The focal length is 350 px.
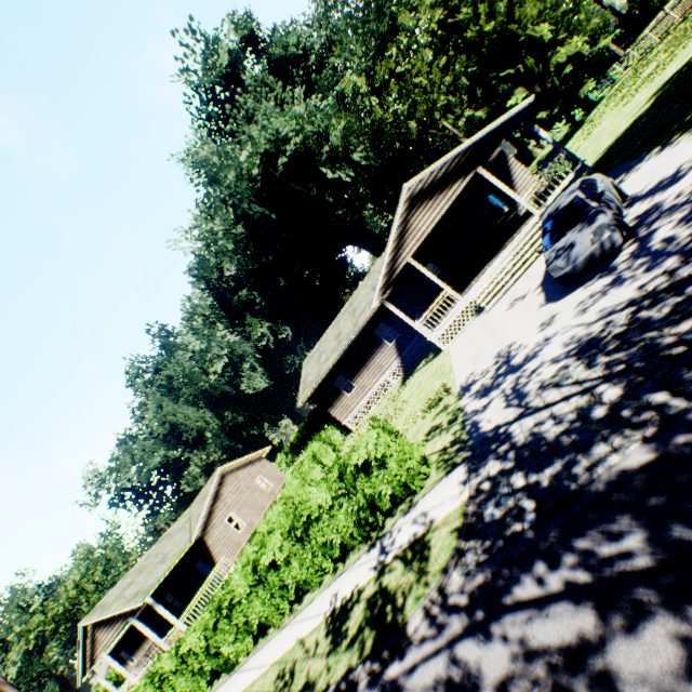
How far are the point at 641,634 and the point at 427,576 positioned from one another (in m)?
3.79

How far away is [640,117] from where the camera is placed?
635 inches

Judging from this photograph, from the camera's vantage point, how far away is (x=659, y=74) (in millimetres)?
19000

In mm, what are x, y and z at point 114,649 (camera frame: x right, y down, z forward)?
(-20895, 27324, 31172)

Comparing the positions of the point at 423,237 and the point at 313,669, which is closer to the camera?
the point at 313,669

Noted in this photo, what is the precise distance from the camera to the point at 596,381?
242 inches

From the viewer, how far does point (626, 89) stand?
978 inches

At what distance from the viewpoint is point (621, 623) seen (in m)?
3.43

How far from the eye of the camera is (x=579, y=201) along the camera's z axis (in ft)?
32.0

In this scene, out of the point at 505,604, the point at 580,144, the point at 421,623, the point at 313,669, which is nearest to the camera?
the point at 505,604

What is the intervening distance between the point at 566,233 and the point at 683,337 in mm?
5769

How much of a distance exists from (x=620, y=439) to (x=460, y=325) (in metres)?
14.7

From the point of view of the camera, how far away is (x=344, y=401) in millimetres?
25922

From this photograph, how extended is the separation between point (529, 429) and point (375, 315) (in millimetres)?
17354

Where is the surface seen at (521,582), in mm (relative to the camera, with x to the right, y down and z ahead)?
(2400, 3227, 4727)

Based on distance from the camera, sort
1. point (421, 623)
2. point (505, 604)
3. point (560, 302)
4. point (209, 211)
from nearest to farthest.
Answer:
point (505, 604) < point (421, 623) < point (560, 302) < point (209, 211)

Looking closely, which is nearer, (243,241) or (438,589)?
(438,589)

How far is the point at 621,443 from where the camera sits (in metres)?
4.84

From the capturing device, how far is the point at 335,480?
10.0 meters

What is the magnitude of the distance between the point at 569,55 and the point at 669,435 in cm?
4079

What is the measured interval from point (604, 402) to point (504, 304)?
9731 millimetres

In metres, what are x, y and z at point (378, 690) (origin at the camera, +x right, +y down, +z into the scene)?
(0.55, 5.70, 5.72)
